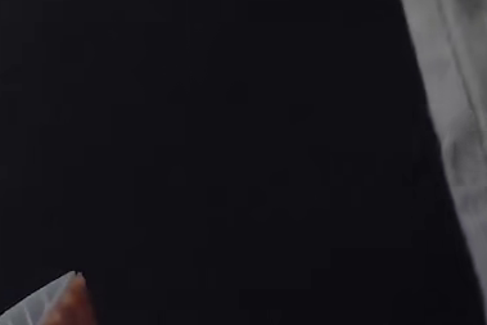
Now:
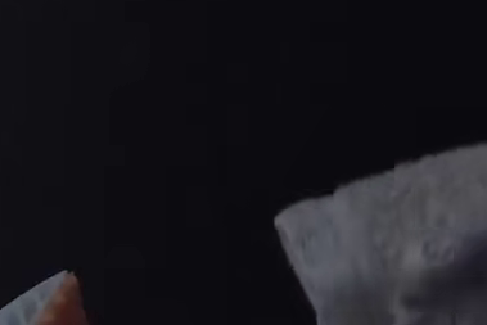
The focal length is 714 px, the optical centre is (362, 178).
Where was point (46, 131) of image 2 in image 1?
[262, 323]
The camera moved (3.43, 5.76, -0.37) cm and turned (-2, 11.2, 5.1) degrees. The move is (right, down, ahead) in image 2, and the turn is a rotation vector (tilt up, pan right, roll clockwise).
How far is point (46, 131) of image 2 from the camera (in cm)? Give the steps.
Same point in image 1: (262, 323)
Lens distortion: too large to triangulate
Depth by eye ≈ 21.1 cm
